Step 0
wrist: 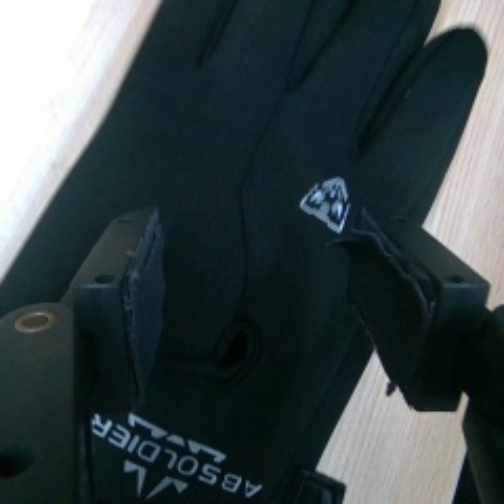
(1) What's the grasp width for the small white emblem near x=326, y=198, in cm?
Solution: 1.4cm
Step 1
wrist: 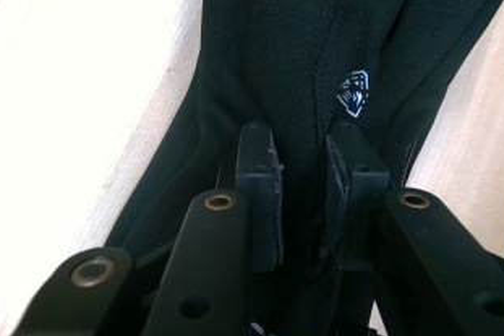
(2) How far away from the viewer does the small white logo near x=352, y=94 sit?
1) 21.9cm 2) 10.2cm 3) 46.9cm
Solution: 2
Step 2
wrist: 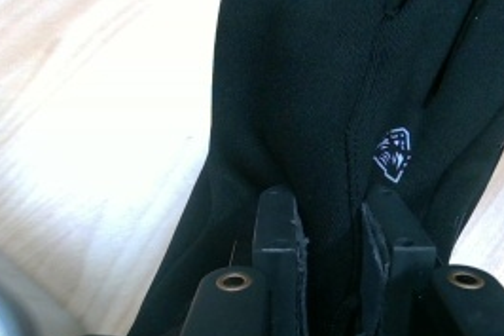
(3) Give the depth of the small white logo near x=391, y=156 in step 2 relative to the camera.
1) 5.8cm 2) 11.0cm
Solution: 2
